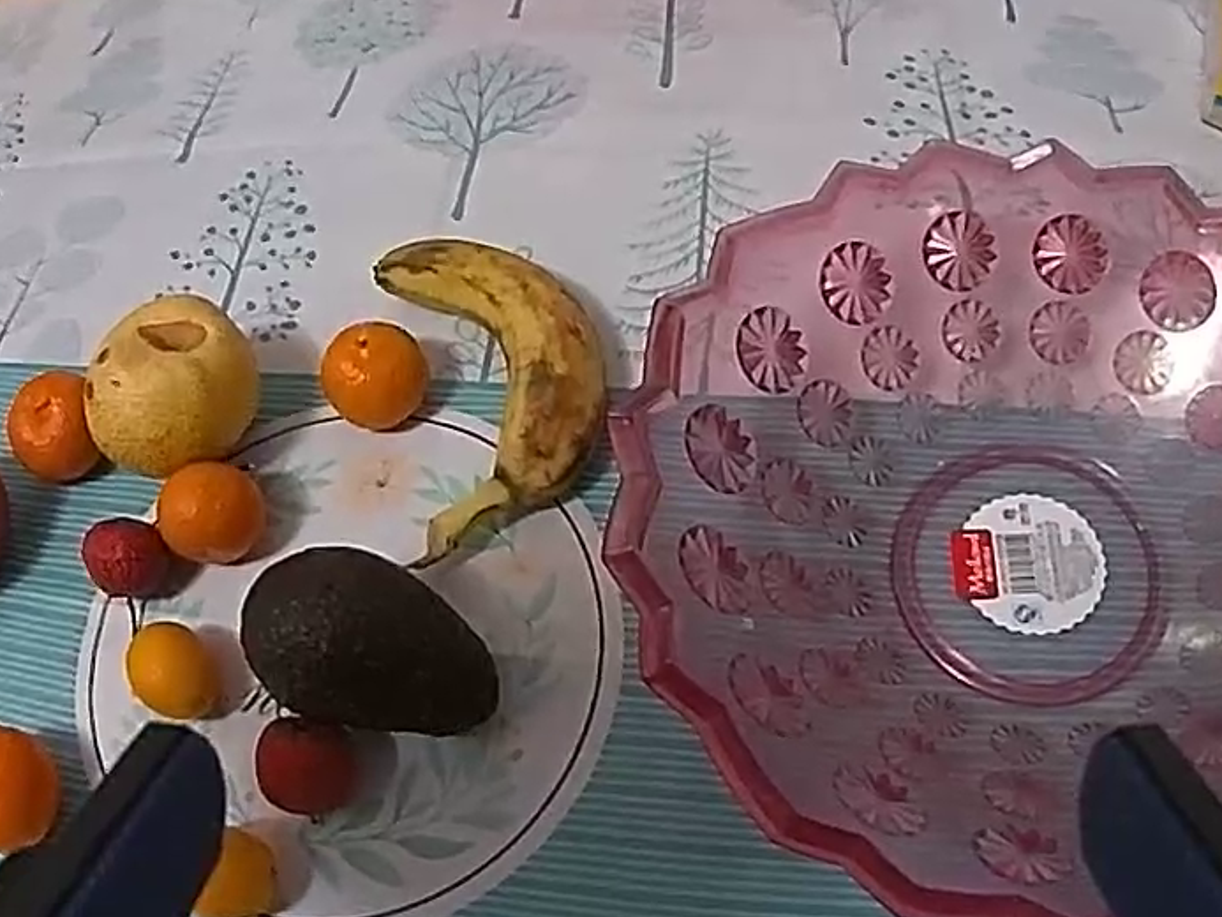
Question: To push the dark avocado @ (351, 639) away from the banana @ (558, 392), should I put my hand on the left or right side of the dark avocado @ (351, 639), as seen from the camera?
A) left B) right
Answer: B) right

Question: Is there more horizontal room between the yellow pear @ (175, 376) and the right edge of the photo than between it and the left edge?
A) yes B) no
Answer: A) yes

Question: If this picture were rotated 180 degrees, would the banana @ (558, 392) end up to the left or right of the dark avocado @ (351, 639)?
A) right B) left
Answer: B) left

